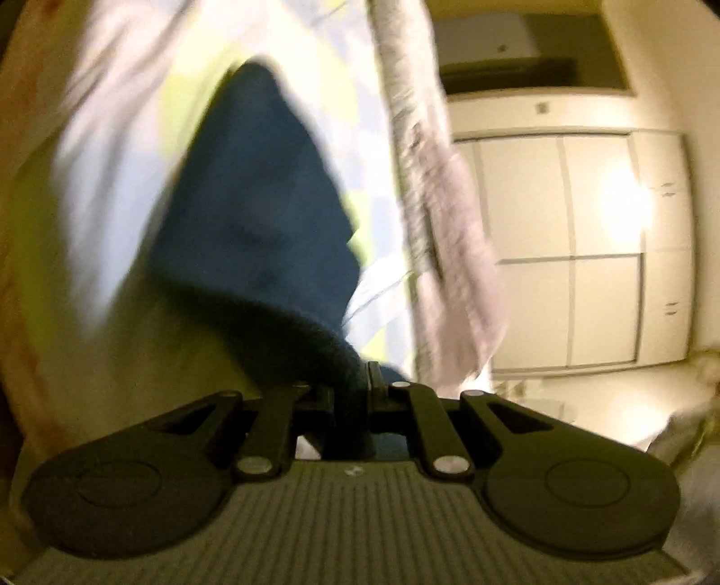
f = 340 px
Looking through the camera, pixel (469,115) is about two hundred twelve centimetres away.
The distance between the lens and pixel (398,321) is eighty-eight centimetres.
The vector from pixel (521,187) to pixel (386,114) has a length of one hundred seventy centimetres.
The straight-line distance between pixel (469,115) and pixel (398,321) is one hundred ninety-nine centimetres.
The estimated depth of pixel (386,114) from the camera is eighty-three centimetres.
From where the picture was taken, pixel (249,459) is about six centimetres away.
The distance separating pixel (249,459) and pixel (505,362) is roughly two hundred seventy-seven centimetres.
